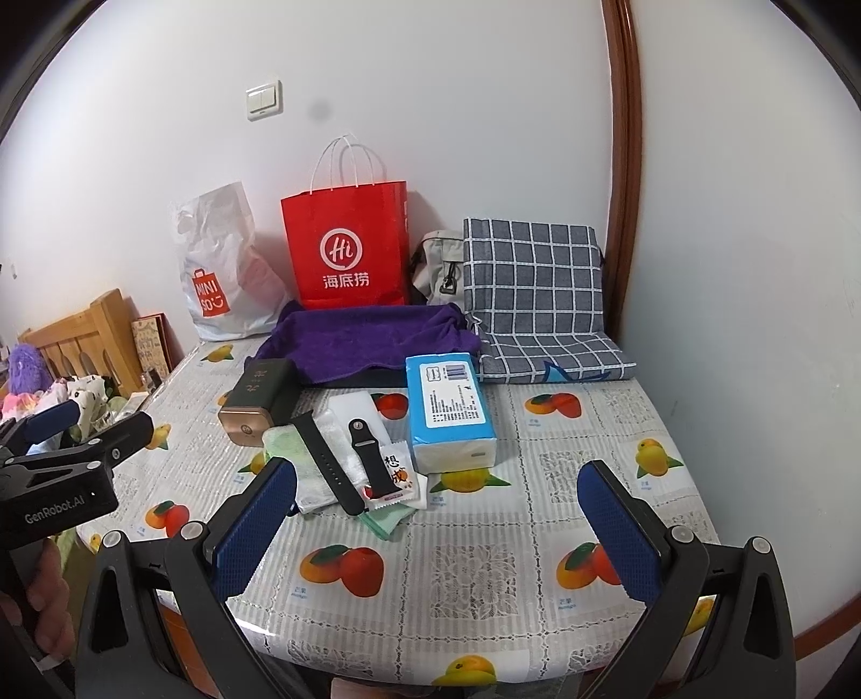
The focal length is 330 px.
Q: the grey checked cushion or the blue tissue pack nearer to camera
A: blue tissue pack
Q: For a two-finger grasp, how wide is the blue tissue pack, in metres?
A: 0.090
Q: Camera-to-purple towel range, in metres?
A: 0.614
Q: What is the distance between the purple towel at (372, 336) and the grey checked cushion at (538, 301), measured point to point, in metres?
A: 0.316
